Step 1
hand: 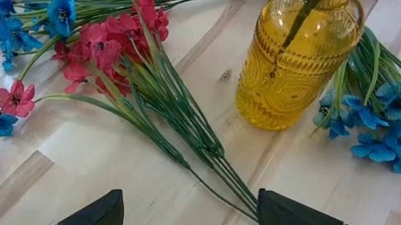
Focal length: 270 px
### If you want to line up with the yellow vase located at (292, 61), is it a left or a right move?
right

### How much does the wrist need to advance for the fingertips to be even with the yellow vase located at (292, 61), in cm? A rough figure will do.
9

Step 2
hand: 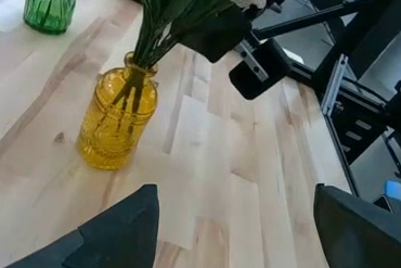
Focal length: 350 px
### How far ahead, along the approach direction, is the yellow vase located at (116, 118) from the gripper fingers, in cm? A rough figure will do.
23

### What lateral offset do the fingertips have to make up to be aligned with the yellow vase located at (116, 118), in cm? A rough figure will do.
left: 10

